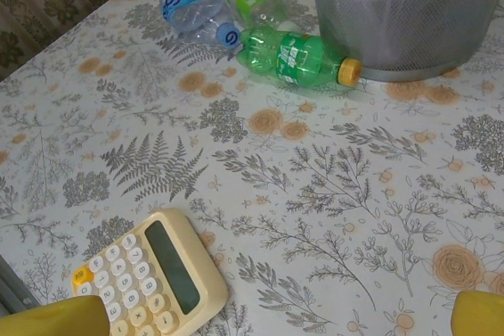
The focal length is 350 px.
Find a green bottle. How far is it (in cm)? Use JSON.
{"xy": [297, 58], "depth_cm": 40.3}
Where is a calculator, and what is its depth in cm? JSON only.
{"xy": [158, 281], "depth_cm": 31.8}
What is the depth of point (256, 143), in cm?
41.6
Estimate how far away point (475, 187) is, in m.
0.330
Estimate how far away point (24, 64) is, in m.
0.686
